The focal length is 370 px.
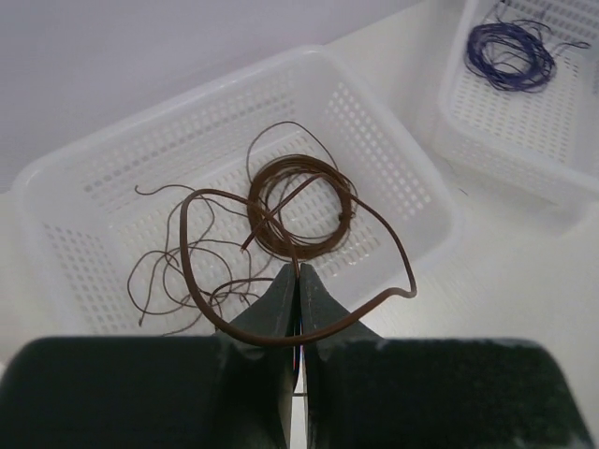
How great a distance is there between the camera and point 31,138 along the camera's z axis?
379 millimetres

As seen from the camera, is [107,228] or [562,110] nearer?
[107,228]

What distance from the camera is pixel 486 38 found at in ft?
1.805

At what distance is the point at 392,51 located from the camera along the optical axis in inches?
21.25

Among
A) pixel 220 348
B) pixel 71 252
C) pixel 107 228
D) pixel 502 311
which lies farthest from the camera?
pixel 502 311

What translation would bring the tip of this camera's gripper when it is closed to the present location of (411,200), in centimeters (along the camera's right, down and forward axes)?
(11.7, -4.8, 23.8)

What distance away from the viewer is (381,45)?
0.542 meters

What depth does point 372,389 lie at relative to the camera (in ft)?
0.101

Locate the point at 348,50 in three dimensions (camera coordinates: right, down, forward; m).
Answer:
(0.069, -0.263, 0.533)

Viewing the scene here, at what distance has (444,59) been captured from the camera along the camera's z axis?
543 millimetres

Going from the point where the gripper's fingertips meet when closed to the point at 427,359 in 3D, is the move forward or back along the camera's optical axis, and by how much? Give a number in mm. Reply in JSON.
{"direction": "back", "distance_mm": 117}

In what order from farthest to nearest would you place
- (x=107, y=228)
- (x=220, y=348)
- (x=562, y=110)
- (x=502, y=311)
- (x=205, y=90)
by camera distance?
(x=562, y=110) → (x=502, y=311) → (x=107, y=228) → (x=205, y=90) → (x=220, y=348)

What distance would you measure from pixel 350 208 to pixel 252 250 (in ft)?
0.406

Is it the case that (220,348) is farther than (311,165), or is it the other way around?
(311,165)

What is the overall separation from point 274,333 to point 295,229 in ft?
1.144

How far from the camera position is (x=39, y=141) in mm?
387

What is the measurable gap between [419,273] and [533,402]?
12.24 inches

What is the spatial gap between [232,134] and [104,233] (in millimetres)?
178

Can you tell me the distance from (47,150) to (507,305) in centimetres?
55.6

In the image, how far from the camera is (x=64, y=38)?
1.028 feet

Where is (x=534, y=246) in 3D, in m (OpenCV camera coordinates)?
(0.295, 0.020, 0.460)

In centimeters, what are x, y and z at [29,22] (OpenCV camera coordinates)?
(-21.5, -16.4, 28.8)

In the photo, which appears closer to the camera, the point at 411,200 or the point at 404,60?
the point at 411,200

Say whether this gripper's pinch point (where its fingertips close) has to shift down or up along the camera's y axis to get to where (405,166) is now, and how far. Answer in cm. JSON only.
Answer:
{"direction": "up", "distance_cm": 8.3}

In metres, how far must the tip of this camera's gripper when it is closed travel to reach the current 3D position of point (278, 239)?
0.265

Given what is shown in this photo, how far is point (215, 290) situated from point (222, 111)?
0.192 metres

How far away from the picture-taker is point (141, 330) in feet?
1.188
